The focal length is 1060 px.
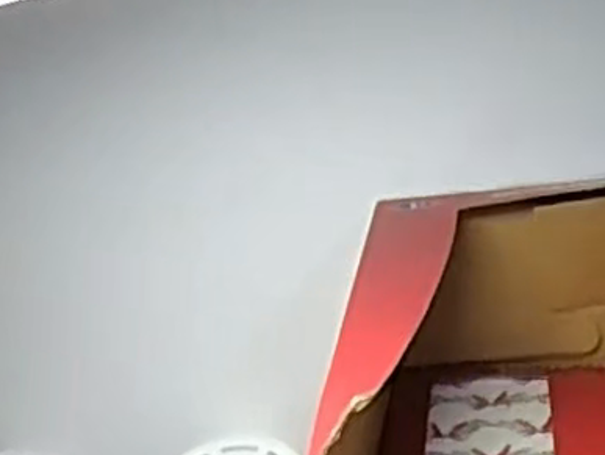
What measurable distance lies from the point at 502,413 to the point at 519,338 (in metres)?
0.049

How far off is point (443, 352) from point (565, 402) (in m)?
0.066

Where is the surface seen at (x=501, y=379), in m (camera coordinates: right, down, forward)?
(0.101, 0.078, 0.539)

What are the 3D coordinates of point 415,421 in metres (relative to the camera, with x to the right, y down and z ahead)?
(0.055, 0.094, 0.511)

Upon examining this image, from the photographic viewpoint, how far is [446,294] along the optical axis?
0.523 metres

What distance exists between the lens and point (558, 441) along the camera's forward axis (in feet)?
1.548

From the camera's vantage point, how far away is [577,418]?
0.488 metres

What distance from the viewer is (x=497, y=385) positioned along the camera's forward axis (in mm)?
531

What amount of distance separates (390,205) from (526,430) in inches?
5.04

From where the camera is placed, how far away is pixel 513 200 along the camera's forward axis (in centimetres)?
51.1

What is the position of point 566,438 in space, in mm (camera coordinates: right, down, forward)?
(119, 95, 473)

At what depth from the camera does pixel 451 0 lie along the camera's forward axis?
0.838 metres

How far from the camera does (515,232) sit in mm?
519

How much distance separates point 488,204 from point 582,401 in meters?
0.103

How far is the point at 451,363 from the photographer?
542mm

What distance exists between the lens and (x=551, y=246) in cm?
52.5
